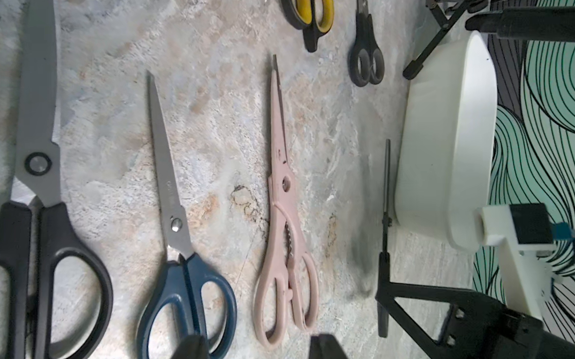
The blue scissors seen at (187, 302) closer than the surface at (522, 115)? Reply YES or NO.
YES
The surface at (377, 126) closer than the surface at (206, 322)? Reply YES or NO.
NO
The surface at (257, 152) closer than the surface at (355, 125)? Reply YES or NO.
YES
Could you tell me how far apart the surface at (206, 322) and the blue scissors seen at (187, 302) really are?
3.2 cm
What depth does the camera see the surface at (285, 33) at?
25.3 cm
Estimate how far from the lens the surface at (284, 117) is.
25.9 cm
